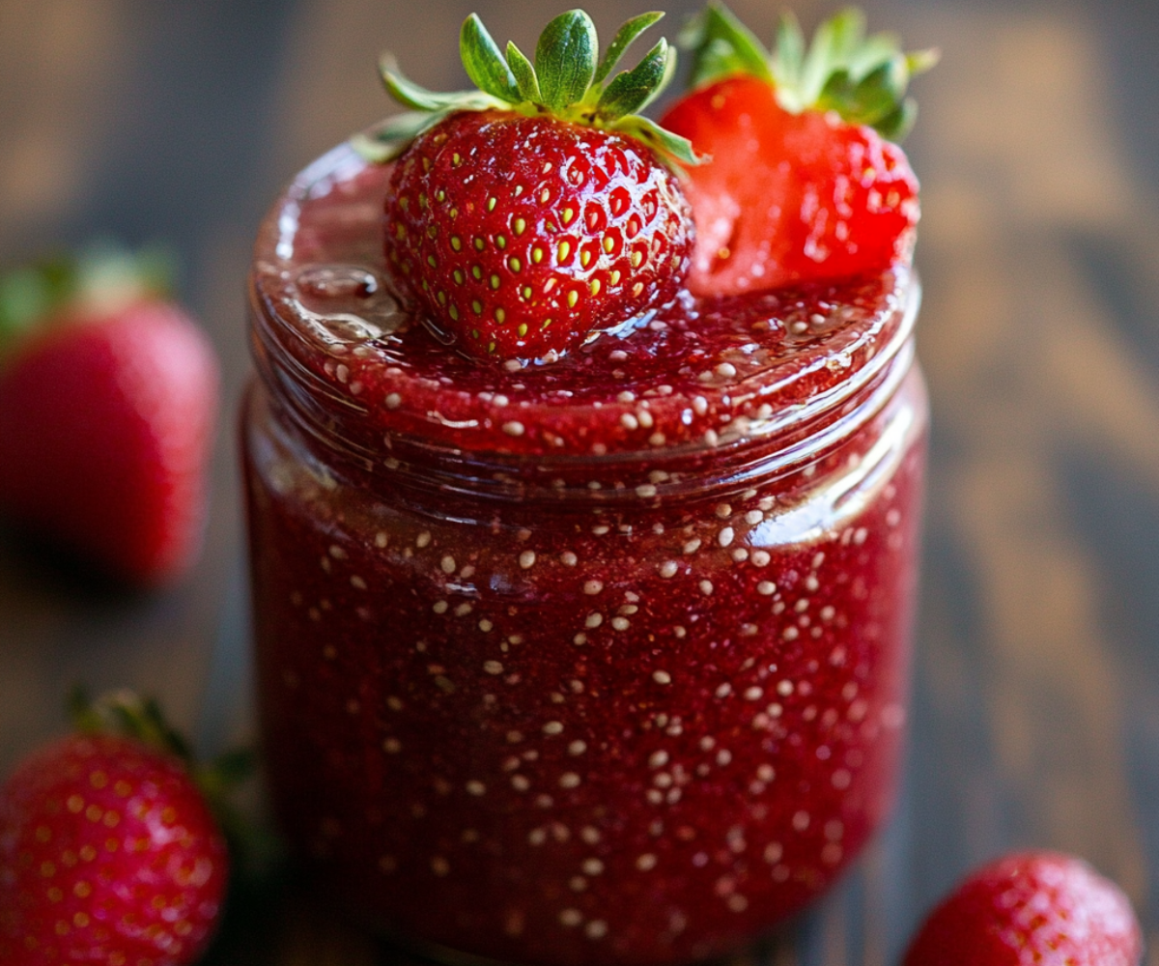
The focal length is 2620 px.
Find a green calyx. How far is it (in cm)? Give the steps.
Location: (541, 85)
Edges: (353, 140), (671, 75)
Size in the image = sqrt((671 - 353)**2 + (140 - 75)**2) = 325 px
Actual size ~ 3.2 cm
Distance from the camera = focal length * actual size / size in the image = 2620 * 3.2 / 325 = 25.8 cm
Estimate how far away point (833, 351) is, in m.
0.264
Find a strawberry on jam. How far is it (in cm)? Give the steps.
Location: (535, 195)
Edges: (483, 358), (587, 17)
Size in the image = sqrt((587 - 483)**2 + (358 - 17)**2) = 357 px
Actual size ~ 3.5 cm
Distance from the camera = focal length * actual size / size in the image = 2620 * 3.5 / 357 = 25.7 cm
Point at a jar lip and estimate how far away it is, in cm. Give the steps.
Location: (561, 391)
Edges: (255, 322), (871, 382)
Size in the image = sqrt((871 - 255)**2 + (382 - 322)**2) = 619 px
Actual size ~ 6.2 cm
Distance from the camera = focal length * actual size / size in the image = 2620 * 6.2 / 619 = 26.2 cm
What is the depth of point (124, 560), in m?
0.360
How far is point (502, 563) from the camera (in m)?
0.263
